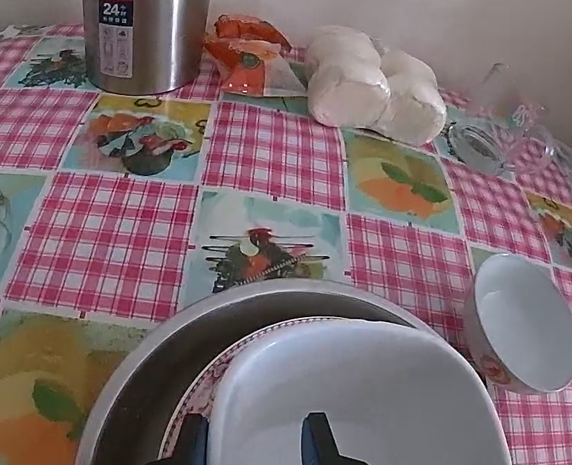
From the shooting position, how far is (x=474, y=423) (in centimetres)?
13.8

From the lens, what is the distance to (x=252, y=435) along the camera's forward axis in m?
0.14

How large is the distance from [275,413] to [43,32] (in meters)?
0.56

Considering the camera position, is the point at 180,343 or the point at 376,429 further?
the point at 180,343

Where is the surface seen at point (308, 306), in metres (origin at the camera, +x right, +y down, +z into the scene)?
(0.012, 0.038, 0.220)

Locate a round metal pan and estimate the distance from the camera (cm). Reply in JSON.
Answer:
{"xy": [144, 389], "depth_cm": 17.1}

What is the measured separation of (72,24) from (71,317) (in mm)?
445

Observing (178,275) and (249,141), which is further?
(249,141)

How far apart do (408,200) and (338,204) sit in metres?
0.07

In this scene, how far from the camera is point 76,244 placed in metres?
0.28

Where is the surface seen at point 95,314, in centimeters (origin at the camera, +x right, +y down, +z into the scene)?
(-12.3, 5.0, 25.1)

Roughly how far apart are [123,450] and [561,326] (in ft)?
1.08

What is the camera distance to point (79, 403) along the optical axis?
21.4cm

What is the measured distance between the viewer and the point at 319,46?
43.0 centimetres

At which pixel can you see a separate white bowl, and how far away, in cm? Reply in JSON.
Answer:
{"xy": [525, 323], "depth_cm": 30.5}

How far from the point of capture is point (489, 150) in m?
0.46

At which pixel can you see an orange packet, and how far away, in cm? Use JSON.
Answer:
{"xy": [248, 48], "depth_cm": 41.6}

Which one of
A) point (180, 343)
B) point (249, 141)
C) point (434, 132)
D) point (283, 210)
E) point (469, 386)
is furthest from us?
point (434, 132)

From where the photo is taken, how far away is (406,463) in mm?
150

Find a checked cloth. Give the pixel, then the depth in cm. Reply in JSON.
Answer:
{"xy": [102, 243], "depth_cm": 28.7}

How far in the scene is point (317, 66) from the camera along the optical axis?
1.368 feet

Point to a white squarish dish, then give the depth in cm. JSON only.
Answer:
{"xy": [359, 437], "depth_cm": 15.9}
